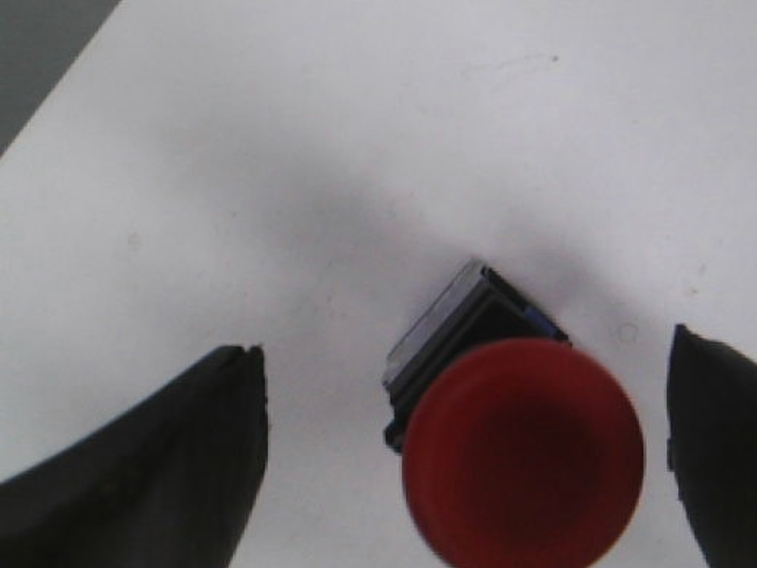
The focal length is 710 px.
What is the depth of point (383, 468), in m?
0.184
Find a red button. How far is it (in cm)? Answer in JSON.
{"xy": [521, 460], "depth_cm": 11.4}
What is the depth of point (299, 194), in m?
0.177
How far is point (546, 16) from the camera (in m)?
0.181
